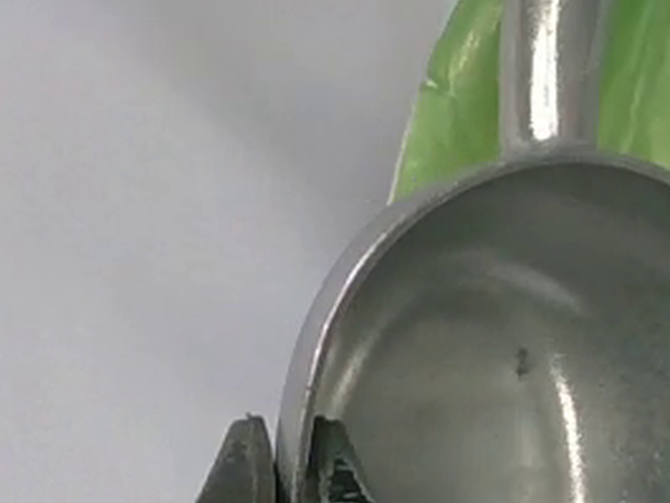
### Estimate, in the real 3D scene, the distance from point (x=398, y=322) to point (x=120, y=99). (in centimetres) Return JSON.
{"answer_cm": 44.8}

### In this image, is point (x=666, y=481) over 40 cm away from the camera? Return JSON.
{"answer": false}

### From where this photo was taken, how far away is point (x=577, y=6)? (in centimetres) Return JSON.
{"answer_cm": 14.3}

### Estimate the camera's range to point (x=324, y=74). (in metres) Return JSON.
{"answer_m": 0.636}

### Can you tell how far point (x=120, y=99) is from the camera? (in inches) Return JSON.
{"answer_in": 22.3}

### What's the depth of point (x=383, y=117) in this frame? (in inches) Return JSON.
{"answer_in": 26.2}

